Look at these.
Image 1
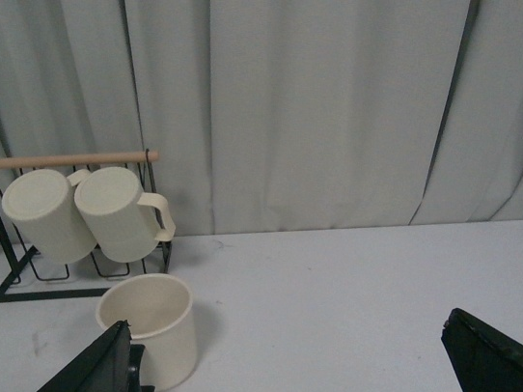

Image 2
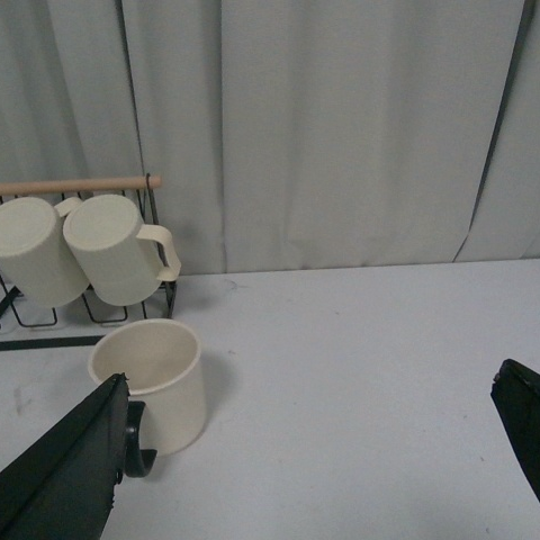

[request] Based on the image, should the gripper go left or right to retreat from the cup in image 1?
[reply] right
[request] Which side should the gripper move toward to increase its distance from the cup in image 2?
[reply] right
